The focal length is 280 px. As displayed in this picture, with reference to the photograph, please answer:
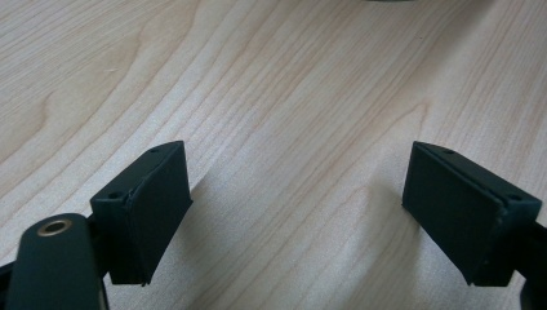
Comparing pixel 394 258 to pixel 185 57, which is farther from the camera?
pixel 185 57

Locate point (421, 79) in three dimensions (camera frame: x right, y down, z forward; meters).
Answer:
(0.068, -0.035, 0.128)

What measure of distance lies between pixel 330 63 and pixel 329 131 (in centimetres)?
3.7

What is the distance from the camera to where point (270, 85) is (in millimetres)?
126

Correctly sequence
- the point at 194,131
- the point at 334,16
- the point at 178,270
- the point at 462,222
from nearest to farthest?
1. the point at 462,222
2. the point at 178,270
3. the point at 194,131
4. the point at 334,16

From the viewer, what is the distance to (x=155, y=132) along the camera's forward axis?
116 millimetres

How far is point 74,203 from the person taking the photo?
10.3 cm

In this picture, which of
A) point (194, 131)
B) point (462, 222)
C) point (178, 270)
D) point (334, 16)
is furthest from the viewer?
point (334, 16)

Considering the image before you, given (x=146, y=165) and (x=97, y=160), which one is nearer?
(x=146, y=165)

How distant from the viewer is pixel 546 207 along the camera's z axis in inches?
4.01

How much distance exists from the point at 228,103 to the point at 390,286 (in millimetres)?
92

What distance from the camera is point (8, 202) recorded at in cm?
10.3

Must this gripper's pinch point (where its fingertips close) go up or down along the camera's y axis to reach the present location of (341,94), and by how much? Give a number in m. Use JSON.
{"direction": "up", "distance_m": 0.029}

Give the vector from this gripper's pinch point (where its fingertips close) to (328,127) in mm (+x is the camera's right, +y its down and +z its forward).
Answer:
(13, -14, 5)

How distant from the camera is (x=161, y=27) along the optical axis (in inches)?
5.60

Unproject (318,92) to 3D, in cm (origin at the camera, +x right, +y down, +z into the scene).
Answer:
(2.0, -2.8, 12.5)

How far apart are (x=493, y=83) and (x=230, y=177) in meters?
0.13

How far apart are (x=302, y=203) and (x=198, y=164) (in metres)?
0.04

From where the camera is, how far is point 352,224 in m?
0.10

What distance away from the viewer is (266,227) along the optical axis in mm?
99

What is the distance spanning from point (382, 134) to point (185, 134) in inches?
3.20

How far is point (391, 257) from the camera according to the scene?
9.4cm

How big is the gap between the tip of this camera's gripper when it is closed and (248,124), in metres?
0.03

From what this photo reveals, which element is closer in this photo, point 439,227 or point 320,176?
point 439,227

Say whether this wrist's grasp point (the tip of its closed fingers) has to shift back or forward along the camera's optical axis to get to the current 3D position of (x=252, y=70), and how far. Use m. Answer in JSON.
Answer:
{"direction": "forward", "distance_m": 0.019}

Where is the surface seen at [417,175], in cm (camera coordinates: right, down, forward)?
(4.4, 0.6, 8.5)

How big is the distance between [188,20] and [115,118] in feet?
0.21
